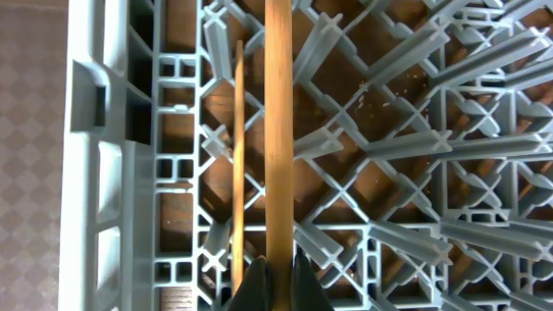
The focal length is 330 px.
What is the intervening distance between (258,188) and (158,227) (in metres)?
0.072

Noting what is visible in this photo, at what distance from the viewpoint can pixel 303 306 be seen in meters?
0.067

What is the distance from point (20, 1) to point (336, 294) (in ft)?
0.976

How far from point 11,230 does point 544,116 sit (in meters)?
0.384

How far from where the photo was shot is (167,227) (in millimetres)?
225

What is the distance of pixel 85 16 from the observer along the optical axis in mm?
137

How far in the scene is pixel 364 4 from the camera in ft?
0.808

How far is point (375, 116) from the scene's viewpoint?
0.804ft

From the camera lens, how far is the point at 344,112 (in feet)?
0.750

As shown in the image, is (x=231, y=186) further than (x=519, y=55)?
Yes

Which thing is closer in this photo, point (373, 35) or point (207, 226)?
point (207, 226)

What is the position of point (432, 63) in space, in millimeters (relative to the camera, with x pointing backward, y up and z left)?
(-248, 68, -116)

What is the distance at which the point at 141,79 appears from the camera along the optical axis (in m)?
0.218

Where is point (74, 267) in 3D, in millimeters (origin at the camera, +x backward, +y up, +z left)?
(-130, -45, 81)

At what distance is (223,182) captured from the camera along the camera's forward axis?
0.230m

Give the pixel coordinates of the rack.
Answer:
(103,187)

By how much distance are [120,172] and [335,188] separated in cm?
13.3

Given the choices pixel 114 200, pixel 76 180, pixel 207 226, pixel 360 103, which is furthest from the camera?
pixel 360 103
